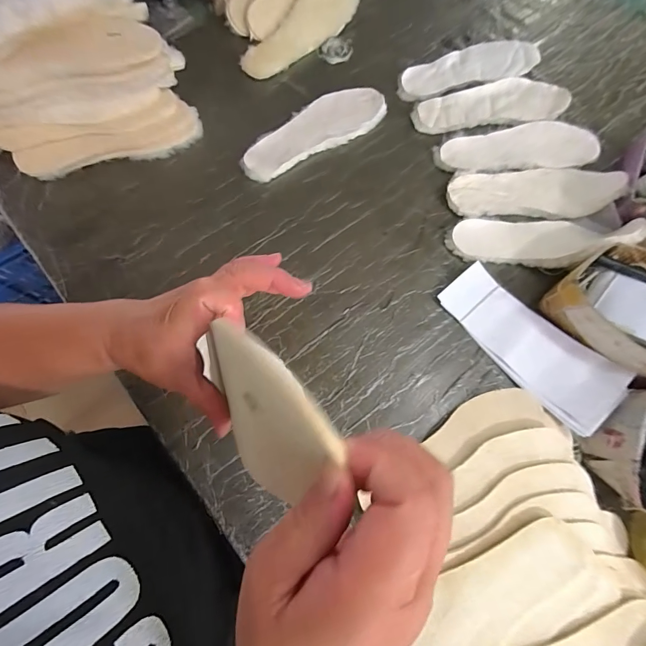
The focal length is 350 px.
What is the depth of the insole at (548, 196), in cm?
59.0
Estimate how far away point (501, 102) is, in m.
0.643
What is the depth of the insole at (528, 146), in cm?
62.5
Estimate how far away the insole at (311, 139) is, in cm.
62.7
